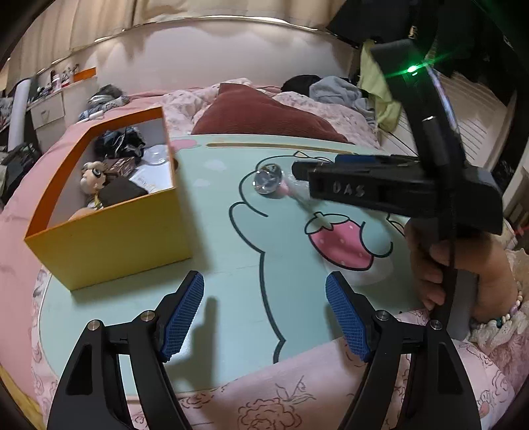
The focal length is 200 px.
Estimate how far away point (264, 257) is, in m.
0.16
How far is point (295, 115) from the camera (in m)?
0.36
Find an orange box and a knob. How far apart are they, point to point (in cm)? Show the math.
Orange box: at (109, 231), depth ~ 9.6 cm
Knob: at (268, 180), depth ~ 20.6 cm
Offset across the image ~ 10.8 cm
Depth offset = 20.6 - 9.6 = 11.0 cm
Straight-line distance = sqrt(offset across the image**2 + depth offset**2) = sqrt(10.8**2 + 11.0**2) = 15.4 cm
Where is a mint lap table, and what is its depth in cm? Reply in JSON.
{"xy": [231, 265], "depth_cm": 15.1}
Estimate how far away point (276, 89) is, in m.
1.11
